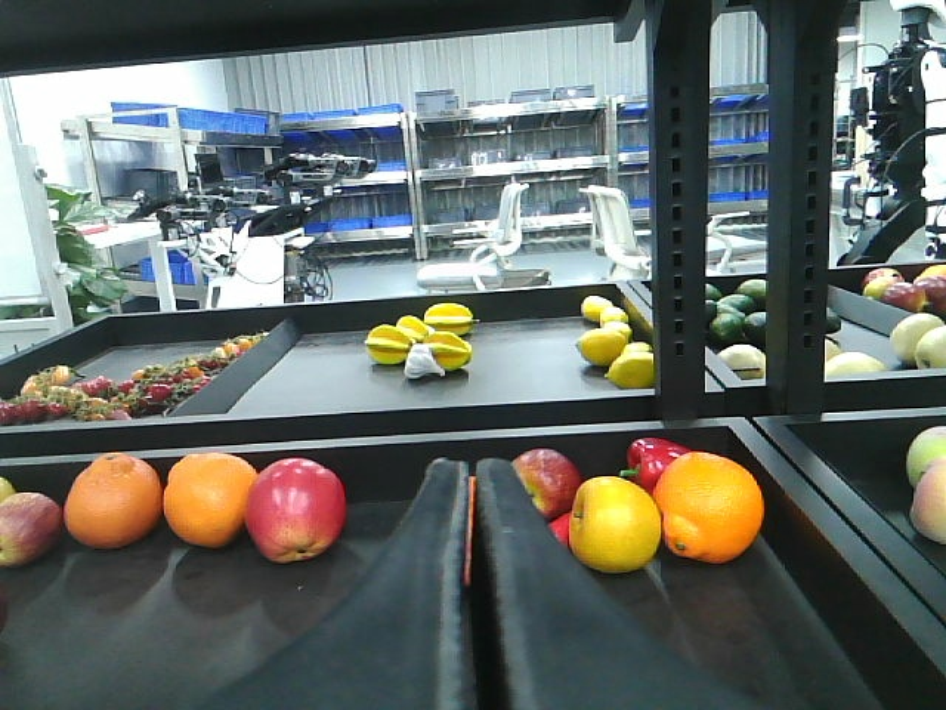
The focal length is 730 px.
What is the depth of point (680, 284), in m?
0.783
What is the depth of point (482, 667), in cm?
9.8
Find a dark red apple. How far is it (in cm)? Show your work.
Position in the image: (31, 516)
Endpoints: (31, 493), (31, 561)
Span in the image = 561 - 493 = 68 px
Real span ≈ 6.7 cm
Distance from the camera = focal length · real span / span in the image = 730 · 6.7 / 68 = 71.9 cm
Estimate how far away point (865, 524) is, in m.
0.578
